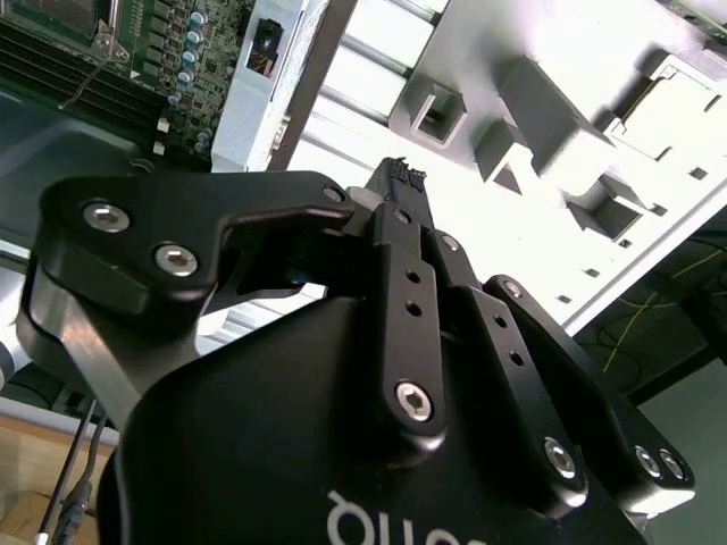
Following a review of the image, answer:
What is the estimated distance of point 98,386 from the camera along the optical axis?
0.073 m

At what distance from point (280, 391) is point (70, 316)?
0.038 m

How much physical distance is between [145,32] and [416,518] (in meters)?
0.345

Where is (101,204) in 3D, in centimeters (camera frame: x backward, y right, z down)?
(-7.6, -4.4, -1.1)

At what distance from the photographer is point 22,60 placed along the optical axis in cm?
31.6

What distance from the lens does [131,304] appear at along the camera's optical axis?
0.069 m

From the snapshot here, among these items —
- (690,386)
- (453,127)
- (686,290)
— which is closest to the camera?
(453,127)

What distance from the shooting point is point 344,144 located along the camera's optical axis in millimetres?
366

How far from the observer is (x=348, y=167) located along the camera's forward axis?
0.378 metres

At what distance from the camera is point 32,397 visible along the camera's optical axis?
170.8 cm

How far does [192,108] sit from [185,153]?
0.126 ft

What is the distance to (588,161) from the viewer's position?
0.699 feet

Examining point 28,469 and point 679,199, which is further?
point 28,469

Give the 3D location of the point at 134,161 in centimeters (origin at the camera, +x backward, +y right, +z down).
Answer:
(-34.0, -17.2, -8.3)

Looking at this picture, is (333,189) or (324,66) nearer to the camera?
(333,189)

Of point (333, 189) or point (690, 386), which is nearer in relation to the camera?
point (333, 189)

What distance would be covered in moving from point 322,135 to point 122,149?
0.155 m

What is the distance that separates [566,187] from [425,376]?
0.182 meters

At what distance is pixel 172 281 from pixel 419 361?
0.043m

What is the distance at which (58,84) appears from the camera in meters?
0.326

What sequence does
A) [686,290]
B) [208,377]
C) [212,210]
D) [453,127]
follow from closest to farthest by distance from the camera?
[208,377] → [212,210] → [453,127] → [686,290]

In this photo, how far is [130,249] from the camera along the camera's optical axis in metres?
0.071

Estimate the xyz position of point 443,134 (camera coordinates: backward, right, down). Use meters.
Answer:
(-0.318, 0.058, -0.096)
